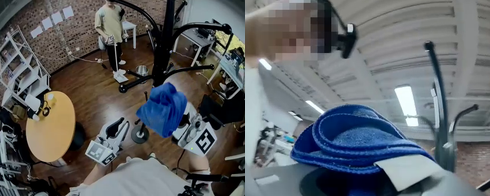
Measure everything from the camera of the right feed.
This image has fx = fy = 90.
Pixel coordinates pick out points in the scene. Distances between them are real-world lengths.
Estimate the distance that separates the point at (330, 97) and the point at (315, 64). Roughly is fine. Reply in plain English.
The distance of the point at (330, 97) from the point at (315, 64) is about 1.1 m.
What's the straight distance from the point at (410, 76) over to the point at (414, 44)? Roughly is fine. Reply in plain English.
The point at (414, 44) lies at a distance from the point at (410, 76) of about 0.6 m.
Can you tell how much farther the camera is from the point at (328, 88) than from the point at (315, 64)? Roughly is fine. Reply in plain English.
The camera's distance to the point at (328, 88) is greater than its distance to the point at (315, 64) by 0.6 m.
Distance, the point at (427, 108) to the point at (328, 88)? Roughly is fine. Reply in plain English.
The vector from the point at (427, 108) to the point at (328, 88) has a length of 2.9 m.
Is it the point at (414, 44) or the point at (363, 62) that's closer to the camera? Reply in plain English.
Weighing the point at (414, 44) against the point at (363, 62) for camera distance, the nearer is the point at (414, 44).
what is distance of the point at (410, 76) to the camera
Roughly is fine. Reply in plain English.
The distance between the lens and the point at (410, 76) is 1.5 m.
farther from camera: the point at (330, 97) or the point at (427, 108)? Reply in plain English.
In this photo, of the point at (330, 97) and the point at (427, 108), the more distant one is the point at (330, 97).
